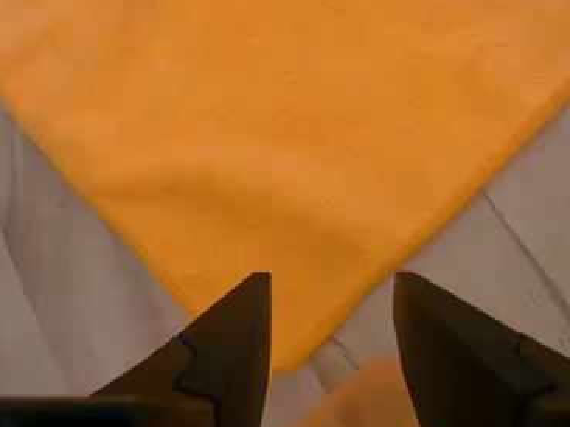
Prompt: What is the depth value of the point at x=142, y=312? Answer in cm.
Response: 20.5 cm.

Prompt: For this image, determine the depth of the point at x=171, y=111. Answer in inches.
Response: 8.8 in.

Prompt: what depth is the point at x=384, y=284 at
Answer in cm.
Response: 19.1 cm.

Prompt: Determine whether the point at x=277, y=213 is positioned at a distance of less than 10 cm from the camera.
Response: No.

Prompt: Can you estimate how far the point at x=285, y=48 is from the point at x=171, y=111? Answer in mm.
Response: 57 mm.

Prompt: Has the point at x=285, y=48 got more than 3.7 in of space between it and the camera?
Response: Yes.

